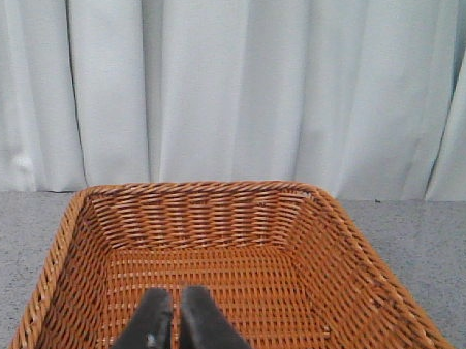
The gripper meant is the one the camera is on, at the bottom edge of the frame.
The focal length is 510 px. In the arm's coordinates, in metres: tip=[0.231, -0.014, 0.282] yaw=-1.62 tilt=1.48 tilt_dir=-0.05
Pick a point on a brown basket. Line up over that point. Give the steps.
Brown basket: pixel (102, 234)
Spot straight below the gripper: below the picture
Offset right in the picture ≈ -0.055 m
Offset up in the picture ≈ 0.331 m
Picture right, in the arm's axes = (cos(yaw), sin(yaw)) = (cos(-1.62), sin(-1.62)) = (-0.049, -0.999)
Picture up, in the arm's axes = (-sin(yaw), cos(yaw)) = (0.999, -0.049)
Move = offset right × picture right + offset up × picture up = -0.055 × (-0.049, -0.999) + 0.331 × (0.999, -0.049) = (0.333, 0.039) m
Goal = tip + move = (0.231, -0.014) + (0.333, 0.039) = (0.564, 0.025) m
Distance to move = √(0.333² + 0.039²) = 0.335 m
Lined up already (within 0.02 m)? 0.335 ≥ 0.02, so no
